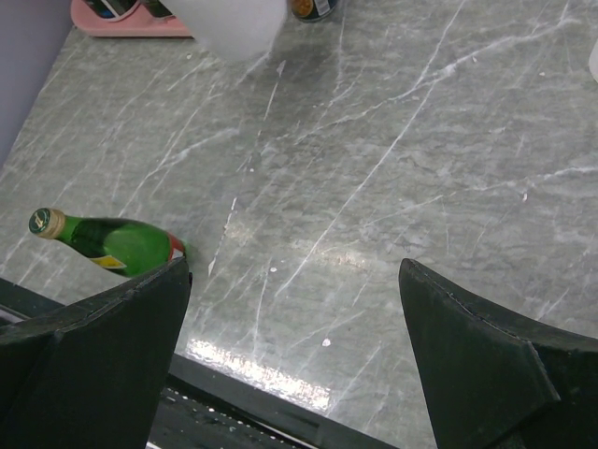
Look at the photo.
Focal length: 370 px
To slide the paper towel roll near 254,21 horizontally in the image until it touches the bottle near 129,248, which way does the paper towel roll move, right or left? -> Left.
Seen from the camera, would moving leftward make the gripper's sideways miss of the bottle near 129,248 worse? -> No.
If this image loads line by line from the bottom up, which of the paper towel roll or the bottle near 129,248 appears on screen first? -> The bottle.
